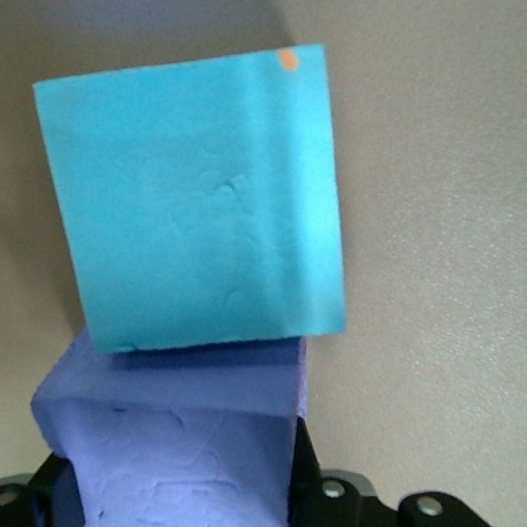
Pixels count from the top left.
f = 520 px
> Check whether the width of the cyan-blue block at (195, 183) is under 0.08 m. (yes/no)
Yes
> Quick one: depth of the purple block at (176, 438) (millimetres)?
About 118 mm
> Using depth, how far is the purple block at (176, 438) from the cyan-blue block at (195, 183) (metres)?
About 0.058 m
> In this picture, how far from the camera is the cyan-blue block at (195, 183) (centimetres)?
About 10.7 cm
